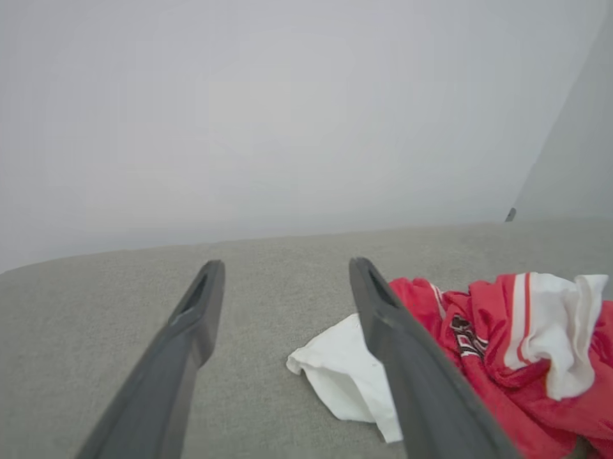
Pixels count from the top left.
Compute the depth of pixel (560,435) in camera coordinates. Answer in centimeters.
22.3
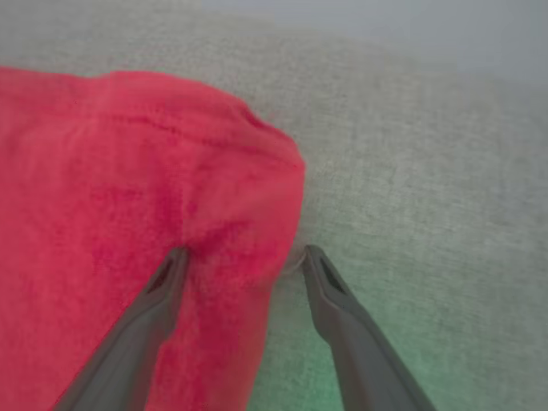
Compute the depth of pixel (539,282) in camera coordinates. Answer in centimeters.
14.5
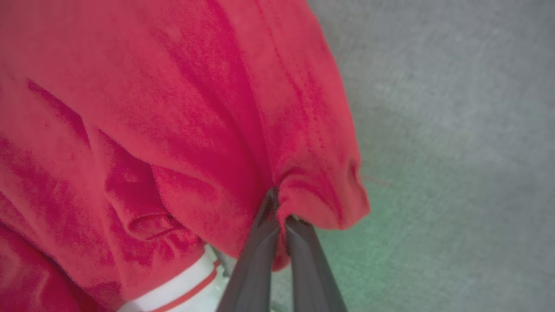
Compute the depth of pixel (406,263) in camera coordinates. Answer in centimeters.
11.4
